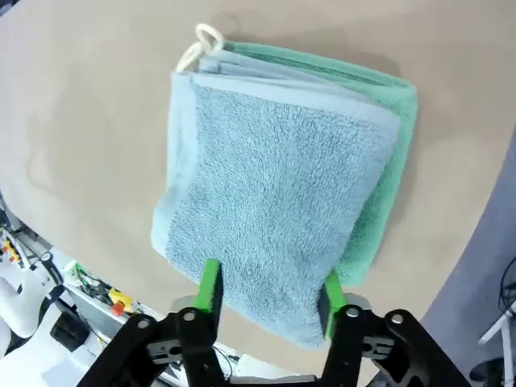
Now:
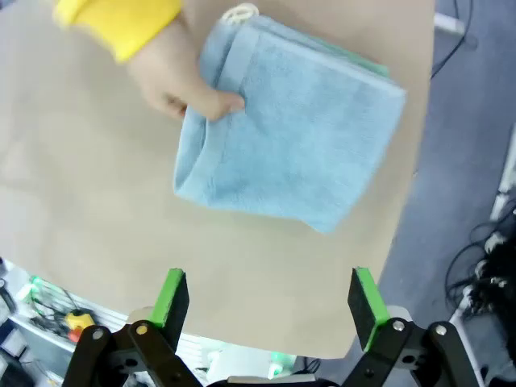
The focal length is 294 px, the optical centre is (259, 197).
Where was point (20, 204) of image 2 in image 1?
[49, 200]
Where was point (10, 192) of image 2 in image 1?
[39, 188]
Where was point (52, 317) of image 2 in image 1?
[96, 288]
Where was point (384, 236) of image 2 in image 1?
[419, 304]
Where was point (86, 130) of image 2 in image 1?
[90, 145]
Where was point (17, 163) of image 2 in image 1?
[40, 164]
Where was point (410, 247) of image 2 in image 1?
[471, 240]
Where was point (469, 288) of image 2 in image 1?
out of view
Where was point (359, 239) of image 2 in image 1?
[388, 302]
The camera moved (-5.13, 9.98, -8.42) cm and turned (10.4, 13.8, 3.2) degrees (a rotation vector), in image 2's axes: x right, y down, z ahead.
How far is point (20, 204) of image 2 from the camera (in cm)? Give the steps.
Match in image 1: (49, 200)
Lens distortion: too large to triangulate
Depth by eye: about 45.7 cm
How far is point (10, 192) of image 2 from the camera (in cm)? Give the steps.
Match in image 1: (39, 188)
Lens distortion: too large to triangulate
Depth by eye: about 45.4 cm
